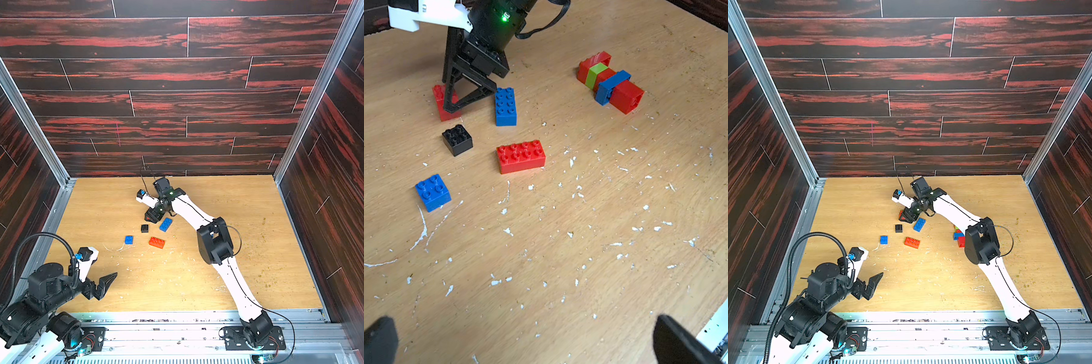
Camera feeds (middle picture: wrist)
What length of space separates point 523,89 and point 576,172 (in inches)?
7.11

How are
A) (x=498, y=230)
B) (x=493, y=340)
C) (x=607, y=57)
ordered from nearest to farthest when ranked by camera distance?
(x=493, y=340)
(x=498, y=230)
(x=607, y=57)

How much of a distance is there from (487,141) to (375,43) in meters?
0.329

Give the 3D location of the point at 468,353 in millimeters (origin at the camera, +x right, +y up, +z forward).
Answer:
(-75, -153, 246)

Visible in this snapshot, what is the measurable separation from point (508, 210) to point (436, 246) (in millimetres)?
95

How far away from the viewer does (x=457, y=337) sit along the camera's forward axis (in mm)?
251

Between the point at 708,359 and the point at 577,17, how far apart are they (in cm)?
68.1

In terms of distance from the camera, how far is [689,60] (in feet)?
1.891

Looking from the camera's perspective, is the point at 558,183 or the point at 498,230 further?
the point at 558,183

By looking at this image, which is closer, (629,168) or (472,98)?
(472,98)

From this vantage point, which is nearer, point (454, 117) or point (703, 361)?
point (703, 361)

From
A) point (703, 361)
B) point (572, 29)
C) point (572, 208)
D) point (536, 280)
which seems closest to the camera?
point (703, 361)

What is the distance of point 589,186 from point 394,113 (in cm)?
31.5

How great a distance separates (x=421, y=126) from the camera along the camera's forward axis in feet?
1.254

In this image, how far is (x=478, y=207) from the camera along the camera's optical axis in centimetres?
32.7

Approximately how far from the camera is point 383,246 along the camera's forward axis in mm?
283

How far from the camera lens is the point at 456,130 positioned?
1.188ft

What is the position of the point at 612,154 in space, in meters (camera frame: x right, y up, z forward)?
(0.097, 0.038, 0.406)

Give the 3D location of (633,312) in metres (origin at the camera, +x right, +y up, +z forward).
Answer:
(0.090, -0.129, 0.293)

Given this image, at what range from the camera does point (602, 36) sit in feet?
1.930

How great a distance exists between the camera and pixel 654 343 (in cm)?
9.6

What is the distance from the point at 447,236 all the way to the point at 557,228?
5.24 inches

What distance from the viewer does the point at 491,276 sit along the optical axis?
28.5 cm
